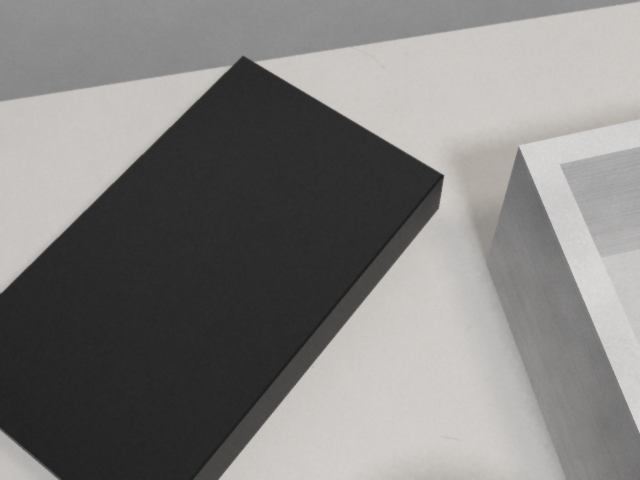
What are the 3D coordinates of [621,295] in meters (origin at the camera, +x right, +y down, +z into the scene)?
(0.107, 0.020, 0.330)

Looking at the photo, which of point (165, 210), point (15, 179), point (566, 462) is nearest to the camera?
point (566, 462)

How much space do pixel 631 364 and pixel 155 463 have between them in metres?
0.142

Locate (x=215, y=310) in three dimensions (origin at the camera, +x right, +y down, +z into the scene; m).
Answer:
(-0.034, 0.023, 0.308)

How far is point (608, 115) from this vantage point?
0.373 metres

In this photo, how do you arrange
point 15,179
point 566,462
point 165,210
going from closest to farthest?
point 566,462
point 165,210
point 15,179

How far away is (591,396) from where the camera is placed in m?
0.261

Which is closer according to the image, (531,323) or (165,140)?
(531,323)

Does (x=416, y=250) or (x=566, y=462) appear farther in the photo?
(x=416, y=250)

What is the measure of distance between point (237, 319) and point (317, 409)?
0.042 meters

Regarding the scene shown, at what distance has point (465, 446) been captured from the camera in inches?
12.14

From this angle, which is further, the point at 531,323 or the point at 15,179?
the point at 15,179

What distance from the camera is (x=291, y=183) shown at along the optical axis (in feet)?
1.088

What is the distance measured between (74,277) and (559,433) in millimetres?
168

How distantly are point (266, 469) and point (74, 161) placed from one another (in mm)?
147

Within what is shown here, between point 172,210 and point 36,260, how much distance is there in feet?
0.161

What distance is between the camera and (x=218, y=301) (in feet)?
1.016

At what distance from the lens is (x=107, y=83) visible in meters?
0.509

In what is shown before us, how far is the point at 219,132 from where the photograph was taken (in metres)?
0.343

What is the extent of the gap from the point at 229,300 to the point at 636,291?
144 millimetres

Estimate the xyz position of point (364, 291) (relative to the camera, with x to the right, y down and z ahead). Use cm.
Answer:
(1.6, 1.8, 32.8)

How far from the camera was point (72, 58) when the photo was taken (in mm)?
488

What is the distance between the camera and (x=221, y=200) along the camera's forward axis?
1.079 ft
